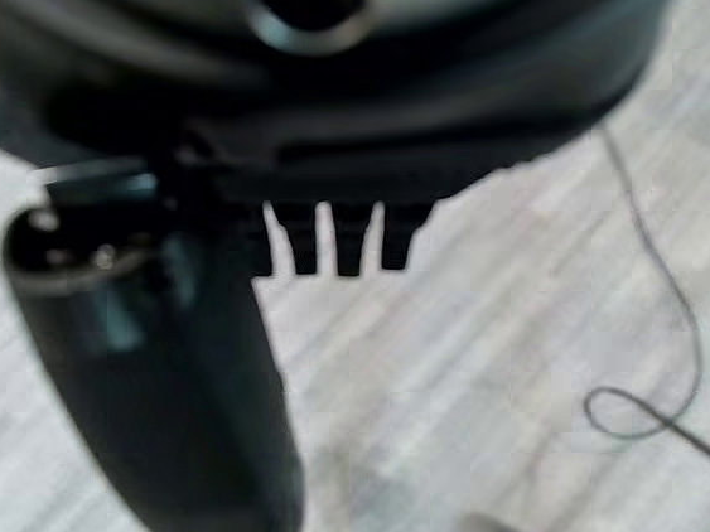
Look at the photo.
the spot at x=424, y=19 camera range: 4.7 cm.
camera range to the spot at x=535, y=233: 74.5 cm.
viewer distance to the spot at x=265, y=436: 7.6 cm.
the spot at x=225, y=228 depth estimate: 6.8 cm.
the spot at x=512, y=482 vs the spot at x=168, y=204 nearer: The spot at x=168, y=204.
